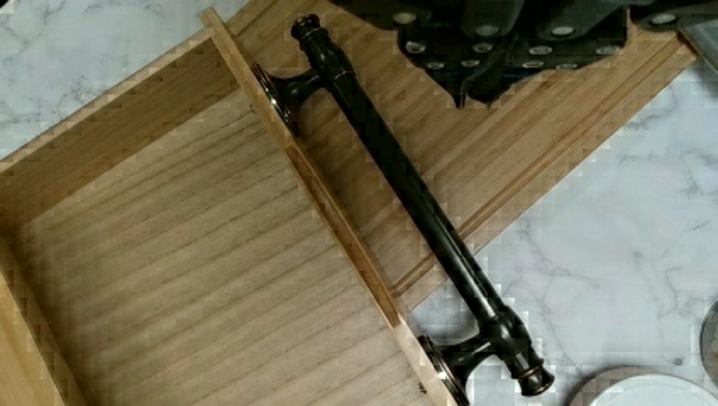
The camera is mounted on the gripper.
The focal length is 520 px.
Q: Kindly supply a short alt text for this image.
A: A black gripper is positioned near the dark handle of an empty wooden drawer on a marble-patterned surface.
Q: Depth to the drawer at x=185, y=279, please. Use centimeters. Just the number.
A: 42.8
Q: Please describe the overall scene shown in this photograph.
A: An open, empty wooden drawer with a long, dark, glossy bar handle is seen from above. A wooden board lies beside it on a white, marble-patterned surface. Part of a black gripper is visible at the top edge, and a pale round object is partly visible at the lower right.
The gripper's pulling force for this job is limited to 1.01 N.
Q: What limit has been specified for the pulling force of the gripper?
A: 1.01 N
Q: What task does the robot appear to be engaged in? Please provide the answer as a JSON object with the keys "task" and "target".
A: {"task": "opening or closing a drawer", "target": "drawer handle"}
